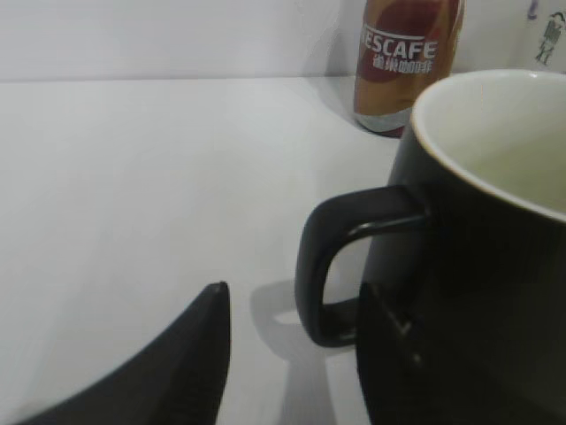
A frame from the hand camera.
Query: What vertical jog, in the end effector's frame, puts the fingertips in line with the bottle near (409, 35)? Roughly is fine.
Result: 7 cm up.
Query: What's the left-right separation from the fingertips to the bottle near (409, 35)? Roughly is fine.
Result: 6 cm right.
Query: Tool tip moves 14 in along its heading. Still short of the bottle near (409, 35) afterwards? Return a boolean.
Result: False
